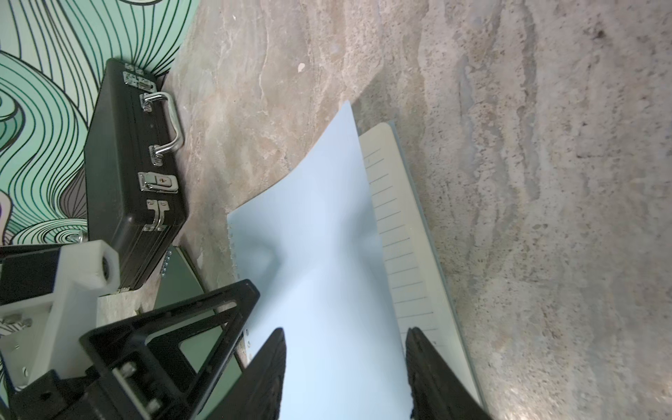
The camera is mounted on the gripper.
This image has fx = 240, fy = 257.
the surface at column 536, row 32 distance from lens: 12 cm.
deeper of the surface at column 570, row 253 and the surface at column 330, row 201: The surface at column 330, row 201.
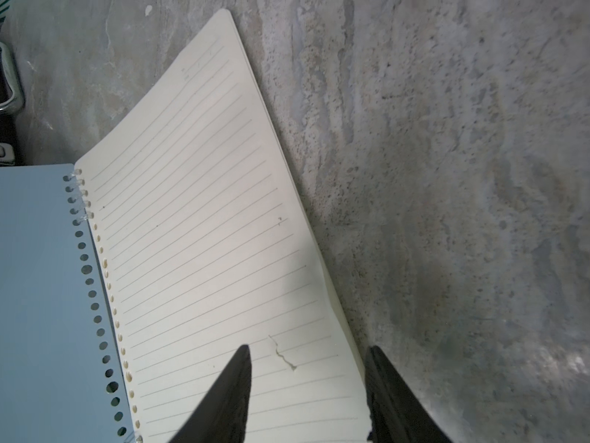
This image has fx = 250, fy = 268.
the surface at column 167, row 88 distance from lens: 18 cm.
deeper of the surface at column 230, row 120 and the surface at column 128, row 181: The surface at column 128, row 181.
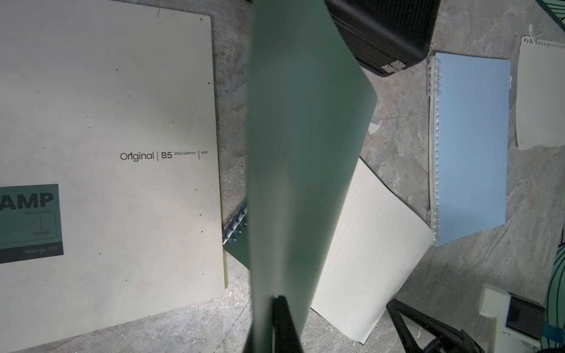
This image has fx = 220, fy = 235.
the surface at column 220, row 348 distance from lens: 25 cm.
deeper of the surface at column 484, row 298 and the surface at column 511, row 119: The surface at column 511, row 119.
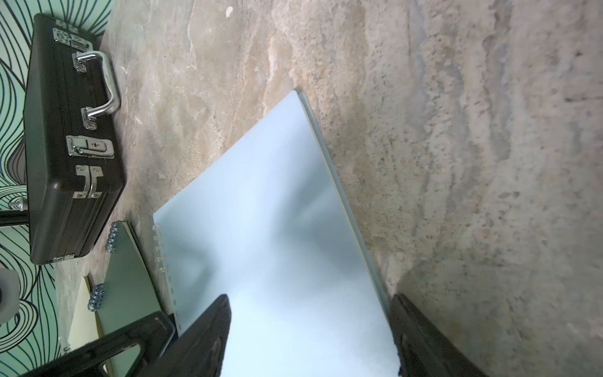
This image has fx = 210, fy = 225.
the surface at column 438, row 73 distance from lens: 9 cm.
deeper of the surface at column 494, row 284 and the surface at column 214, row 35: The surface at column 214, row 35.
